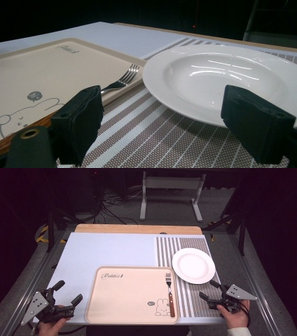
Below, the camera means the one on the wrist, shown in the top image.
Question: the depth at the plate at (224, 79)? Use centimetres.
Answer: 24.1 cm

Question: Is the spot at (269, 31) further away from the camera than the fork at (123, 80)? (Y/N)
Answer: Y

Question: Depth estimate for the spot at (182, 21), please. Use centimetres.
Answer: 184.2 cm

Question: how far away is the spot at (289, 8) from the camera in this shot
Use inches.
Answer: 50.0 in

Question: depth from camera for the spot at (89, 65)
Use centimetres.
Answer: 32.6 cm

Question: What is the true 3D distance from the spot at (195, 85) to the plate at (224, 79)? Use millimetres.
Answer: 51 mm

